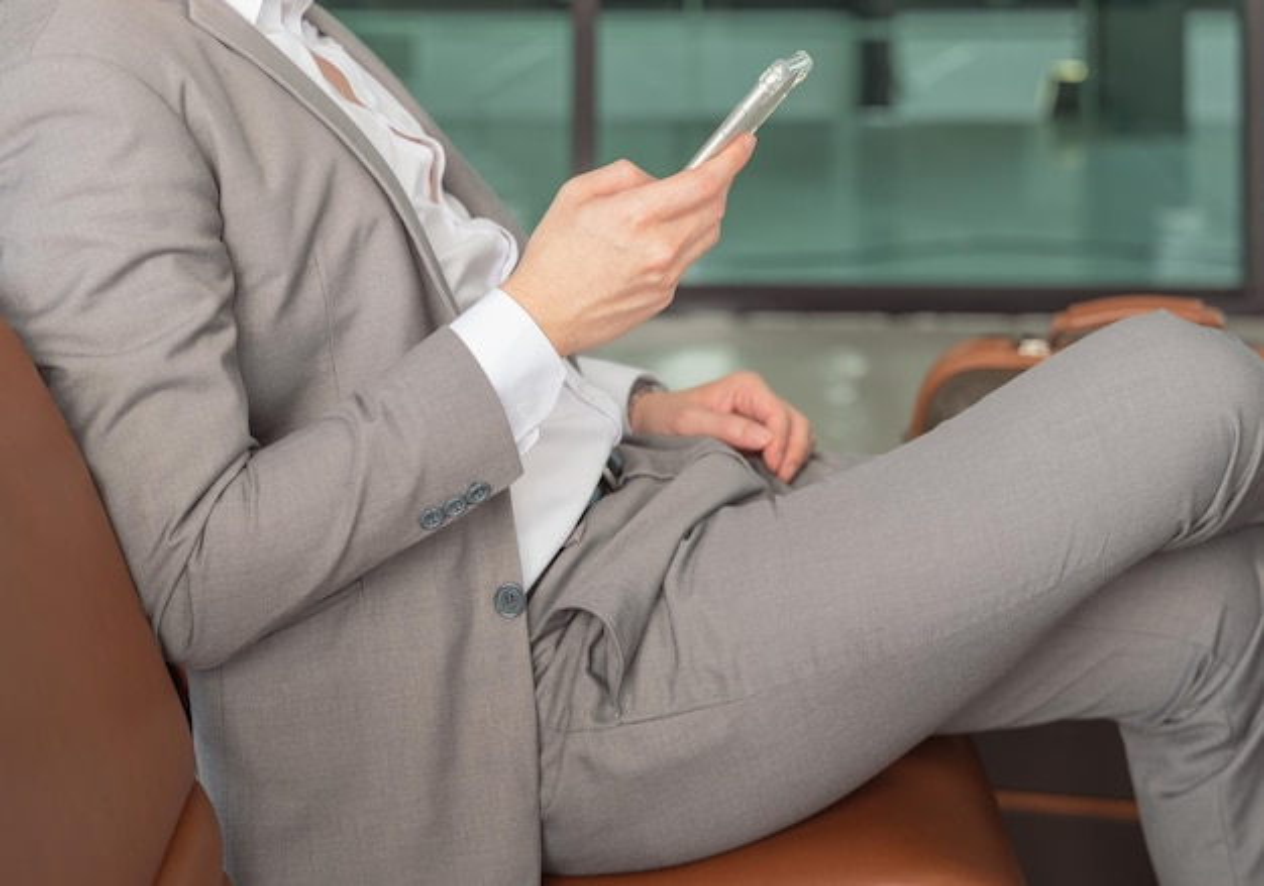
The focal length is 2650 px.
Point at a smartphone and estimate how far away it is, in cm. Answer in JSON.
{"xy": [756, 103], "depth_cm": 146.7}
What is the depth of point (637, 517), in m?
1.578
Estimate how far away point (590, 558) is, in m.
1.554
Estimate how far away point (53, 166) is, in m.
1.381
